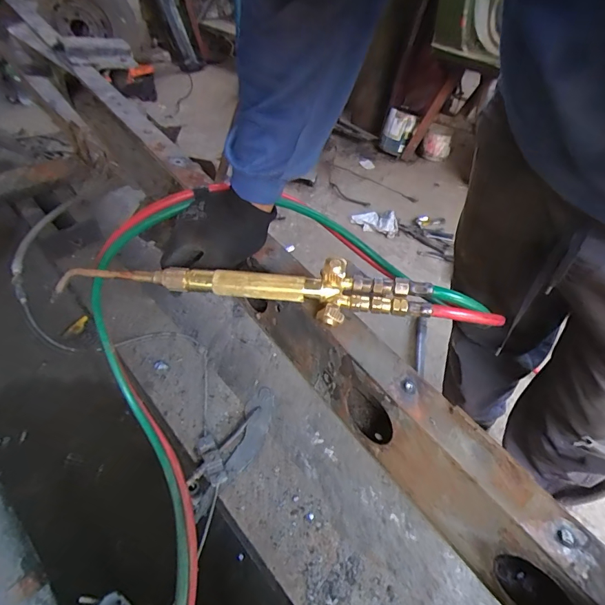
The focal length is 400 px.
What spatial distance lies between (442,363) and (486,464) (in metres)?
0.912

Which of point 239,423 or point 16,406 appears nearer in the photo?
point 239,423

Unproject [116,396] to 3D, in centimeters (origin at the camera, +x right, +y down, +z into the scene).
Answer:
(-59.8, 30.3, 127.9)

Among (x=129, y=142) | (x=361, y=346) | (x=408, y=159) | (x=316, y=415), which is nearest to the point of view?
(x=361, y=346)

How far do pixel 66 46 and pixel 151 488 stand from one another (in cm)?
105.7

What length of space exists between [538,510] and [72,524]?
3.118 feet

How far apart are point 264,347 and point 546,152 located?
0.940 metres

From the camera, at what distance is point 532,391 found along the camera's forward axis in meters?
0.726

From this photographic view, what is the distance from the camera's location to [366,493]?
92.9 cm

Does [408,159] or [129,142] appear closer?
[129,142]

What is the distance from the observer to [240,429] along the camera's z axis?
2.324 feet

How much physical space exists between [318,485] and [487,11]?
1734 millimetres

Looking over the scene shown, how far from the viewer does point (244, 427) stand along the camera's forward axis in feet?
2.336

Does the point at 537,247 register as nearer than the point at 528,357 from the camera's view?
Yes

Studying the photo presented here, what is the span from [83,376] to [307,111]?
1121mm

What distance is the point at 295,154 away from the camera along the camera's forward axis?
1.340 feet

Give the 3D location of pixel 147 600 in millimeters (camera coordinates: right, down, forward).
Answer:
(-322, 621, 827)

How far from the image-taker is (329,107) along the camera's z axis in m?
0.382

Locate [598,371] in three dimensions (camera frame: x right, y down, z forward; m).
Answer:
(0.366, 0.085, 0.491)

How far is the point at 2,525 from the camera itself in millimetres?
558

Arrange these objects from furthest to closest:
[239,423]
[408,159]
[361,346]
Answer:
[408,159] → [239,423] → [361,346]

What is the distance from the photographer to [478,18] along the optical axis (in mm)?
1490

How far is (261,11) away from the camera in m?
0.319
